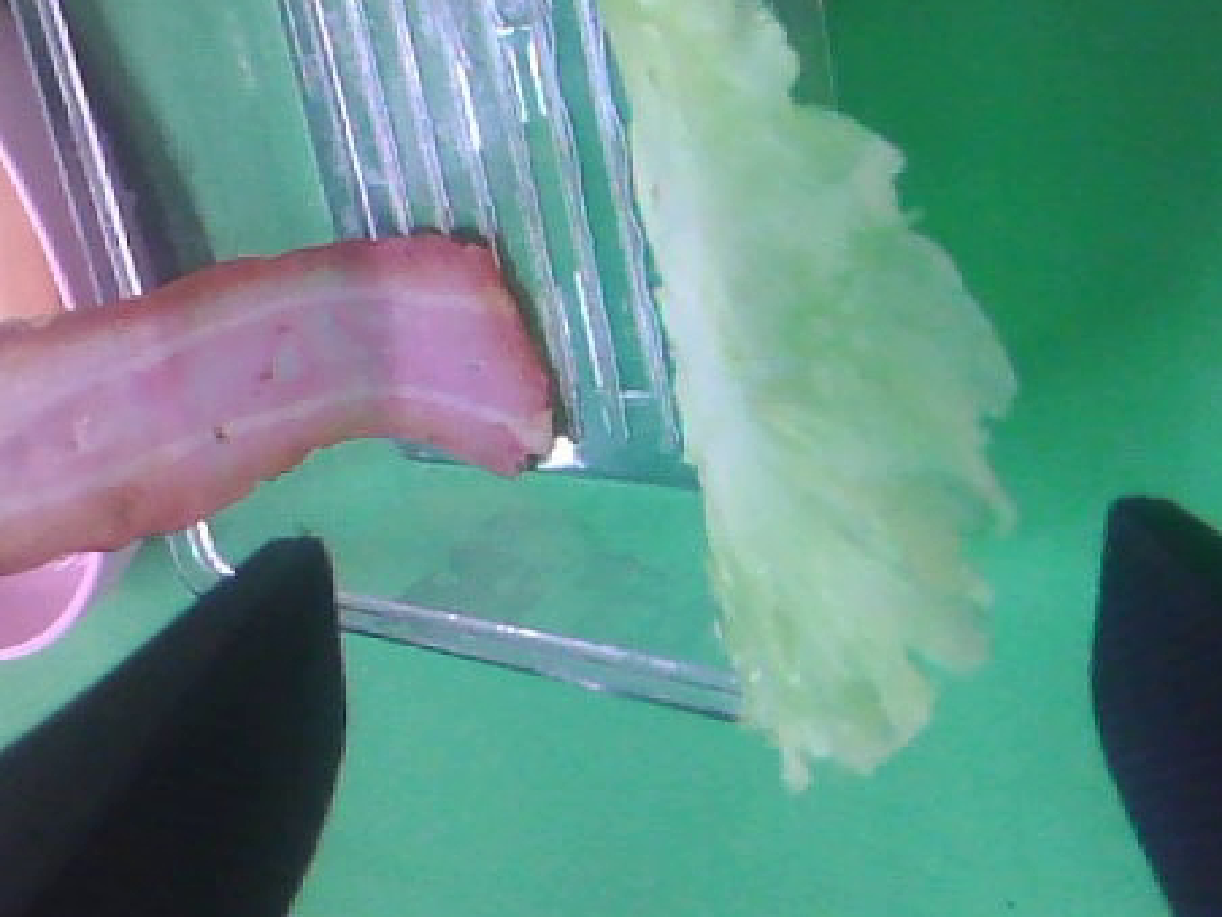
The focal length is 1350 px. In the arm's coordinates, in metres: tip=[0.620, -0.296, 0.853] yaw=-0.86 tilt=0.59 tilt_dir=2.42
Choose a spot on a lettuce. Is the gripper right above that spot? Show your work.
Lettuce: at (839, 366)
Going straight down, the gripper lands at: (870, 428)
Error right in the picture ≈ -0.004 m
Error up in the picture ≈ 0.007 m
Picture right, in the arm's axes = (cos(yaw), sin(yaw)) = (cos(-0.86), sin(-0.86)) = (0.652, -0.758)
Picture up, in the arm's axes = (-sin(yaw), cos(yaw)) = (0.758, 0.652)
Move = error right × picture right + error up × picture up = -0.004 × (0.652, -0.758) + 0.007 × (0.758, 0.652) = (0.003, 0.008) m
Target = tip + move = (0.620, -0.296) + (0.003, 0.008) = (0.623, -0.288) m
Distance to move = √(0.003² + 0.008²) = 0.009 m
Lined up (within 0.02 m)? 0.009 < 0.02, so yes
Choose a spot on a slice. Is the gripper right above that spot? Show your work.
Slice: at (22, 447)
Going straight down, the gripper lands at: (870, 428)
Error right in the picture ≈ -0.146 m
Error up in the picture ≈ -0.047 m
Picture right, in the arm's axes = (cos(yaw), sin(yaw)) = (cos(-0.86), sin(-0.86)) = (0.652, -0.758)
Picture up, in the arm's axes = (-sin(yaw), cos(yaw)) = (0.758, 0.652)
Move = error right × picture right + error up × picture up = -0.146 × (0.652, -0.758) + (-0.047) × (0.758, 0.652) = (-0.131, 0.080) m
Target = tip + move = (0.620, -0.296) + (-0.131, 0.080) = (0.489, -0.216) m
Distance to move = √((-0.131)² + 0.080²) = 0.153 m
Lined up (within 0.02 m)? 0.153 ≥ 0.02, so no
